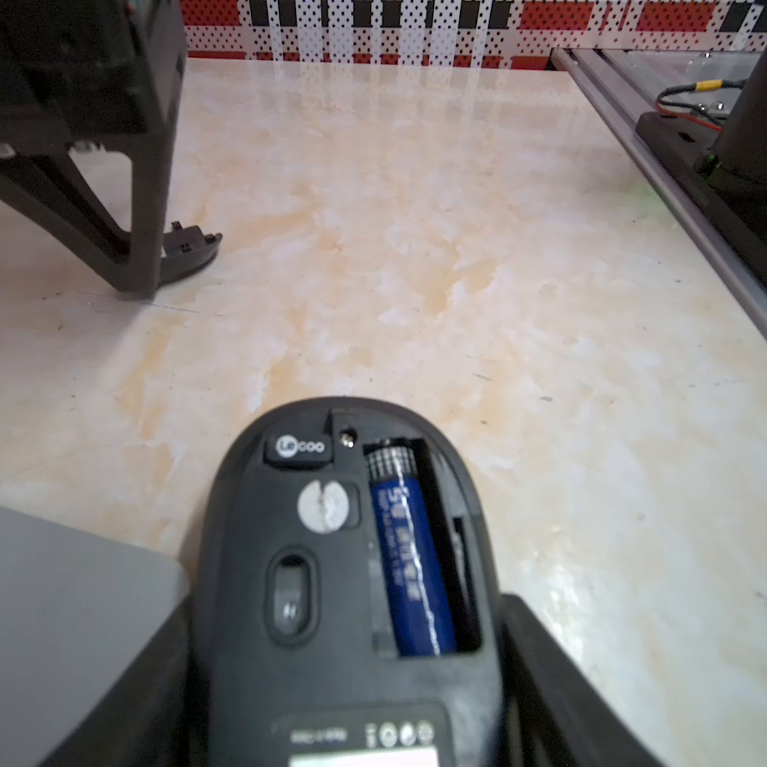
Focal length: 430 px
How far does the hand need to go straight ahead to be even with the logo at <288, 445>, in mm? About 14 mm, forward only.
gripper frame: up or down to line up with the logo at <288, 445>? Move up.
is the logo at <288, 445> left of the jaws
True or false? true
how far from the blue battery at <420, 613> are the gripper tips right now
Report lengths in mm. Around 26 mm to the blue battery at <420, 613>.
